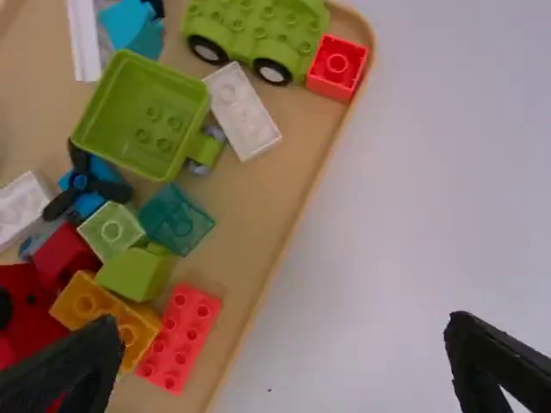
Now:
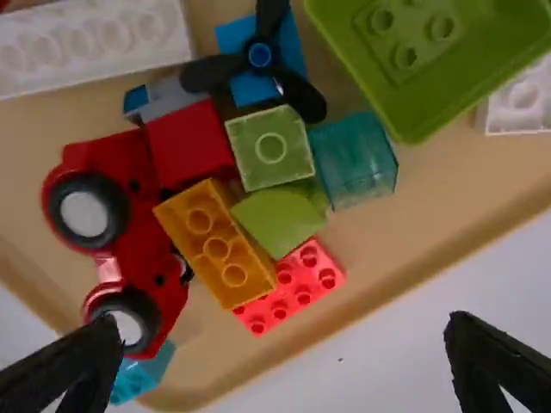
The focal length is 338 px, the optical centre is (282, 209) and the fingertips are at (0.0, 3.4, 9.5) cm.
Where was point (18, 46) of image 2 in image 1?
out of view
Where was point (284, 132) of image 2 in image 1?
[115, 217]
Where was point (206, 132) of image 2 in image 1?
[66, 240]
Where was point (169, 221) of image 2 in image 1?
[63, 316]
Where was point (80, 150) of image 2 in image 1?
out of view
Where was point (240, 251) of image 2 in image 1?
[122, 314]
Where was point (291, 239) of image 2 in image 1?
[143, 281]
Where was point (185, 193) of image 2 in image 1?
[67, 288]
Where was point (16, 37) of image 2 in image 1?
out of view
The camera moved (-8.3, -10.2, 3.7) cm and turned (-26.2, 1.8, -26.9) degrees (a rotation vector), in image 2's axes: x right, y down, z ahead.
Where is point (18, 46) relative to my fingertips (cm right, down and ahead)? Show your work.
Same point in image 1: out of view, so can't triangulate
Depth ≈ 14.8 cm
Right of the camera ≈ -11.7 cm
Down from the camera ≈ -7.2 cm
From the fingertips = (right, down, depth) − fingertips = (-11.7, -7.2, 14.8) − (0.0, 3.4, 9.5) = (-11.7, -10.6, 5.3) cm
Between the fingers? no
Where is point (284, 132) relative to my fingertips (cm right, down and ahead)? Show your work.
Same point in image 1: (115, 217)
Lens distortion: small
With the camera's turn undone = (115, 217) rotated by (26.2, -1.8, 26.9) degrees = (131, -42)
Shift in y = -42 − 132 = -174 px
Pixels from centre = -42 − 209 = -251 px
Depth = (focal length × move down − pixels from centre × move ahead) ÷ shift = (338 × (-10.2) − (-251) × 3.7) ÷ (-174) = (-3447.6 − (-928.7)) ÷ (-174) = -2518.9 ÷ (-174) = 14.5 cm
Right of the camera = (x − centre x) × depth ÷ focal length = (284 − 282) × 14.5 ÷ 338 = 0.1 cm
Down from the camera = (y − centre y) × depth ÷ focal length = (132 − 209) × 14.5 ÷ 338 = -3.3 cm
From the fingertips = (right, down, depth) − fingertips = (0.1, -3.3, 14.5) − (0.0, 3.4, 9.5) = (0.1, -6.7, 5.0) cm
Between the fingers? no
